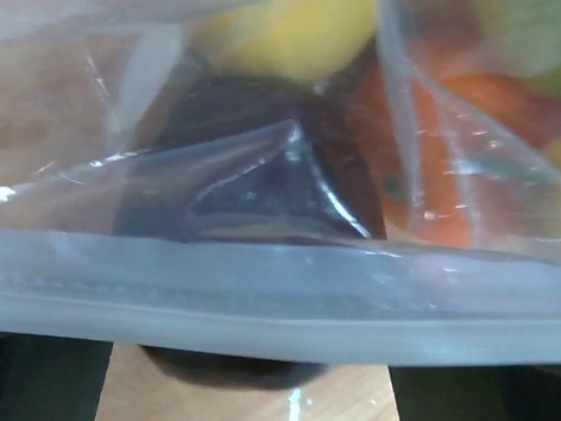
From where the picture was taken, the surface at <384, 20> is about 0.183 metres away.
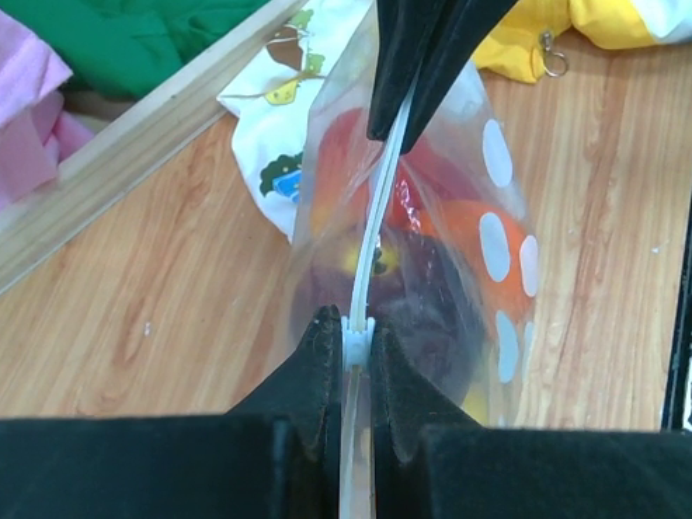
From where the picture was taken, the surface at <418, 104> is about 0.147 metres away.
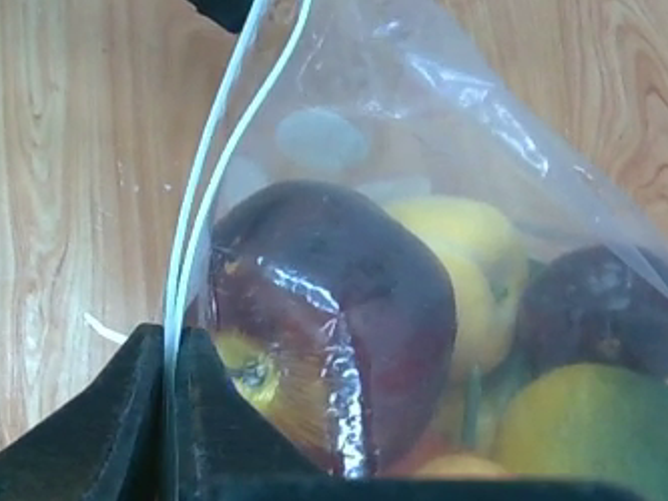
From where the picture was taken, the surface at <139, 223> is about 0.347 metres away.
